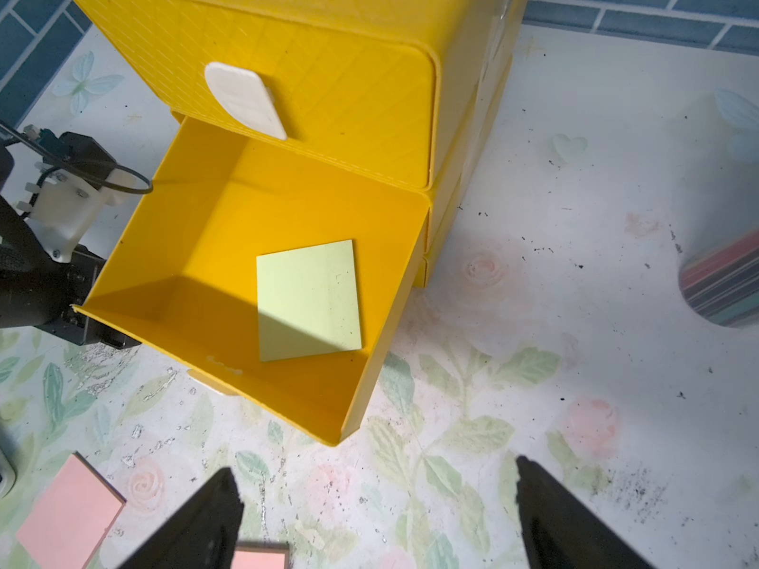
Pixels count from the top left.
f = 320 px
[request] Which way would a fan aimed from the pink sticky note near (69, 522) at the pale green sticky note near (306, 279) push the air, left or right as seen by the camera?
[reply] right
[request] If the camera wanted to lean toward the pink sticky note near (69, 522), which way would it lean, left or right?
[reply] left
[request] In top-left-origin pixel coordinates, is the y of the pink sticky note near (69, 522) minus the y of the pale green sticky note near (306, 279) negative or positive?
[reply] positive
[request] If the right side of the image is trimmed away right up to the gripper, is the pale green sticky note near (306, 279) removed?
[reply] no
